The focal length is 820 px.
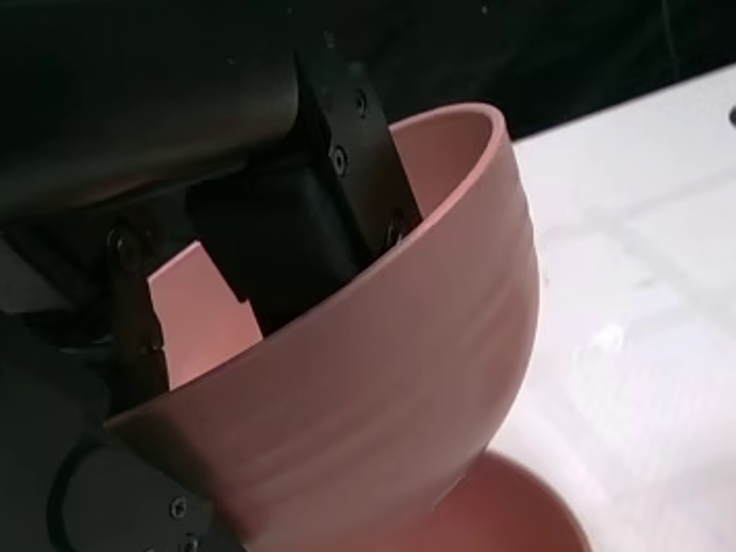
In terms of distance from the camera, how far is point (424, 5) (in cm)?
81.5

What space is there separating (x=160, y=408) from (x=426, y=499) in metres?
0.05

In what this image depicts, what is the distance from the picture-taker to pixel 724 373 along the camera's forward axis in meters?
0.35

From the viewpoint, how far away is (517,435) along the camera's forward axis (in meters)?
0.34

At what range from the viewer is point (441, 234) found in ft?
0.41

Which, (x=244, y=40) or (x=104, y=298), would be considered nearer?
(x=244, y=40)

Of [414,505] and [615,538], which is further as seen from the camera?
[615,538]

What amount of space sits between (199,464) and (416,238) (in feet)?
0.15

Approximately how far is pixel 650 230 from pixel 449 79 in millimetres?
448

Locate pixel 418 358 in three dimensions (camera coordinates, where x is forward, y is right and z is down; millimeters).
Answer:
(125, 8, 13)

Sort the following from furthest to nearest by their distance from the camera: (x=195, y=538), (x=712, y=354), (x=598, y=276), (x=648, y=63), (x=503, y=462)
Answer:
(x=648, y=63), (x=598, y=276), (x=712, y=354), (x=503, y=462), (x=195, y=538)

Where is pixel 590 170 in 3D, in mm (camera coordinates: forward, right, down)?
(522, 136, -64)

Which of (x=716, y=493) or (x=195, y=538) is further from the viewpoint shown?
(x=716, y=493)

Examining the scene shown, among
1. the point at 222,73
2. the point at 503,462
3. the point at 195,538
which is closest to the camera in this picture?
the point at 222,73

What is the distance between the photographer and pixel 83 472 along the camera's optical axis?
95 mm

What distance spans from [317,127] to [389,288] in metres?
0.03

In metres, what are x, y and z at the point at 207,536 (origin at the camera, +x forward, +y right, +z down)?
(0.113, -0.023, 0.037)

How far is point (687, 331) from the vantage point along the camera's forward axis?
0.38m

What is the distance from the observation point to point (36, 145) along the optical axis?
67 millimetres

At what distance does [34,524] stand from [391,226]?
0.222ft

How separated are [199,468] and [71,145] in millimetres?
63

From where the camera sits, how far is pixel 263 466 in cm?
12.0

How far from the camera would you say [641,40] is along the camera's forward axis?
35.42 inches
